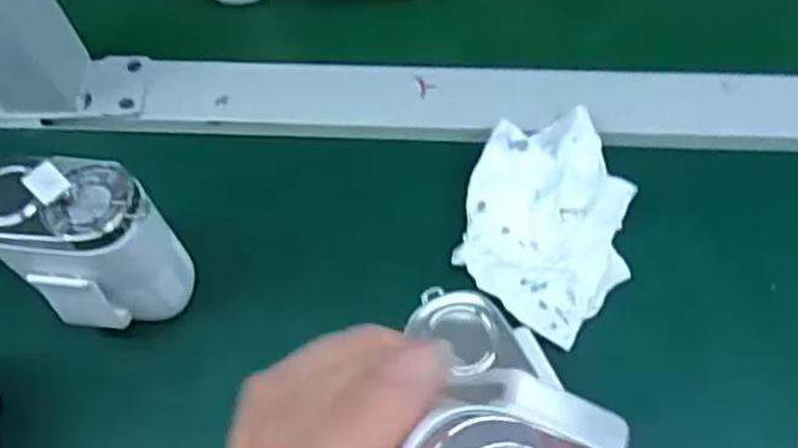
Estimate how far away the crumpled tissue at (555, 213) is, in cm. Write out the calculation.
Edge pixels: (569, 111), (568, 350)
True size ≈ 11.4 cm
Size in pixels = √((569 - 568)² + (350 - 111)²) = 239 px
Focal length ≈ 770 px
Distance = focal length · true size / size in pixels = 770 · 11.4 / 239 = 36.7 cm
